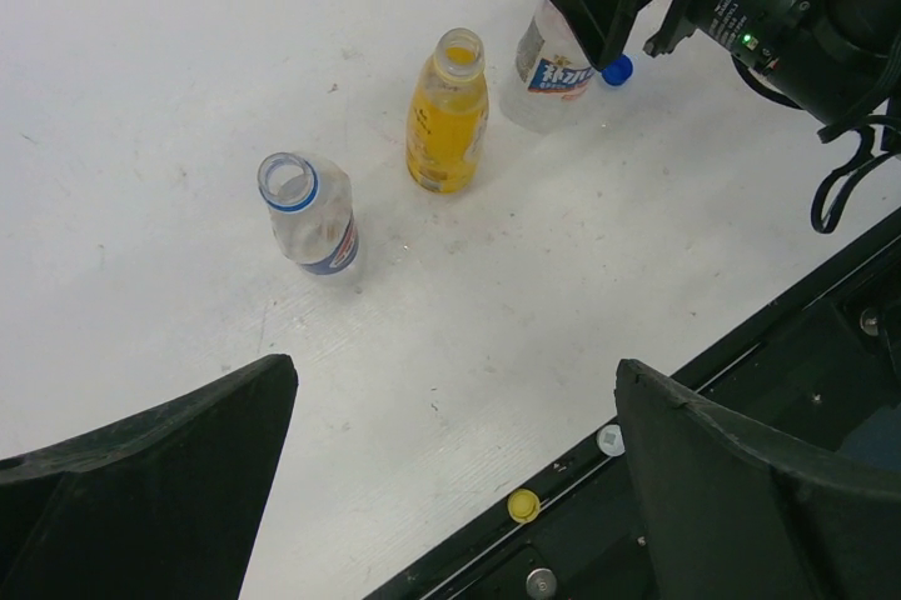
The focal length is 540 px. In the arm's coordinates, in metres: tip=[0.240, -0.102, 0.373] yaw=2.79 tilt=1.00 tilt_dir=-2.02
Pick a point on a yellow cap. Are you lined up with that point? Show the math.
Yellow cap: at (524, 505)
Where the gripper would land if lowered straight down: (407, 365)
Gap right in the image ≈ 0.114 m
Gap up in the image ≈ -0.132 m
Image right, in the arm's axes = (cos(yaw), sin(yaw)) = (cos(2.79), sin(2.79)) = (-0.939, 0.344)
Image up, in the arm's axes = (-sin(yaw), cos(yaw)) = (-0.344, -0.939)
Move = gap right × image right + gap up × image up = 0.114 × (-0.939, 0.344) + (-0.132) × (-0.344, -0.939) = (-0.062, 0.163) m
Target = tip + move = (0.240, -0.102) + (-0.062, 0.163) = (0.178, 0.061) m
Distance to move = √((-0.062)² + 0.163²) = 0.174 m
Lined up (within 0.02 m)? 0.174 ≥ 0.02, so no
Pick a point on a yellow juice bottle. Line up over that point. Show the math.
Yellow juice bottle: at (447, 111)
Where the gripper would land if lowered straight down: (407, 365)
Gap right in the image ≈ 0.016 m
Gap up in the image ≈ 0.168 m
Image right, in the arm's axes = (cos(yaw), sin(yaw)) = (cos(2.79), sin(2.79)) = (-0.939, 0.344)
Image up, in the arm's axes = (-sin(yaw), cos(yaw)) = (-0.344, -0.939)
Move = gap right × image right + gap up × image up = 0.016 × (-0.939, 0.344) + 0.168 × (-0.344, -0.939) = (-0.073, -0.152) m
Target = tip + move = (0.240, -0.102) + (-0.073, -0.152) = (0.167, -0.254) m
Distance to move = √((-0.073)² + (-0.152)²) = 0.169 m
Lined up already (within 0.02 m)? 0.169 ≥ 0.02, so no
